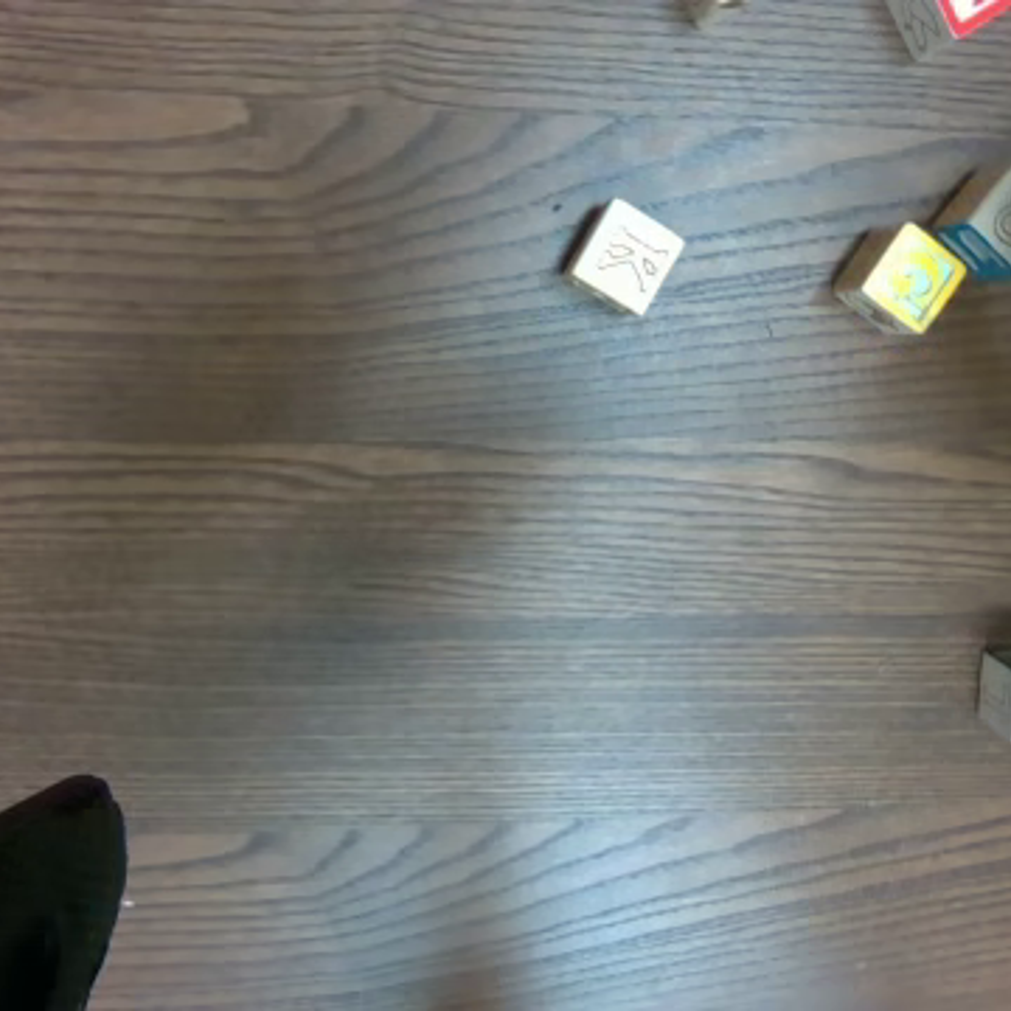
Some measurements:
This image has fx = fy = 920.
Let's figure out how wide the pale cream wooden cube seen at (x=630, y=251) is.
Answer:
2.9 centimeters
I need the width of the yellow wooden cube seen at (x=900, y=282).
Answer:
3.7 centimeters
depth of the pale cream wooden cube seen at (x=630, y=251)
Answer:
31.5 centimeters
Could you estimate how far the blue-lettered cream block seen at (x=1006, y=214) is from the camera?
Answer:
32.7 centimeters
